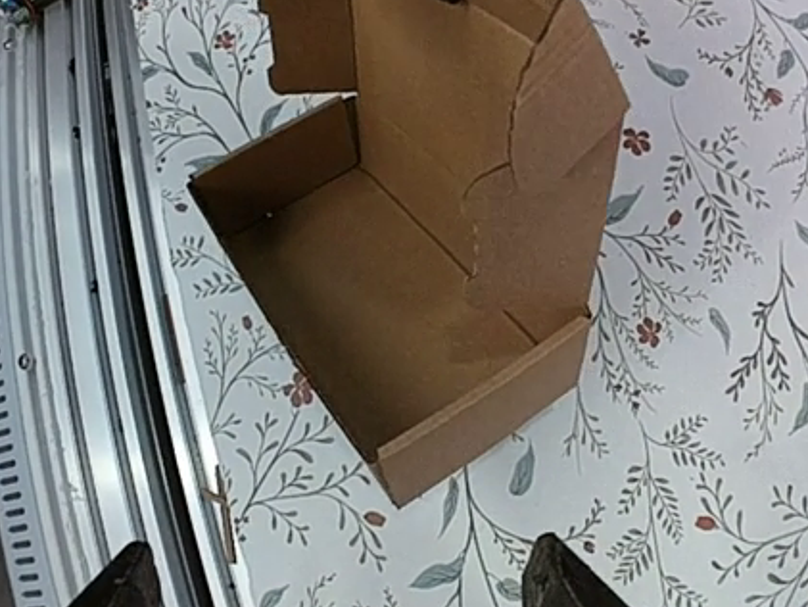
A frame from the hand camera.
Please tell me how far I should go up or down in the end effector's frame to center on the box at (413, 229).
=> Down 5.0cm.
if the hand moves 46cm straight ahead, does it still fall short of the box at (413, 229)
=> No.
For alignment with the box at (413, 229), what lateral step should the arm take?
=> Right 4.2cm.
